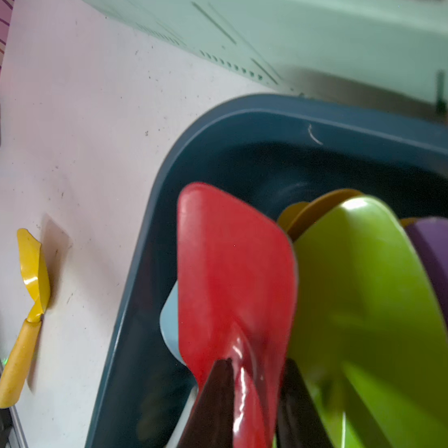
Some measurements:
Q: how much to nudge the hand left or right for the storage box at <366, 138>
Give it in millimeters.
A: 28 mm right
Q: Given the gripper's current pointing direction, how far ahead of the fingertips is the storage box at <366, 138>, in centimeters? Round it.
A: 1 cm
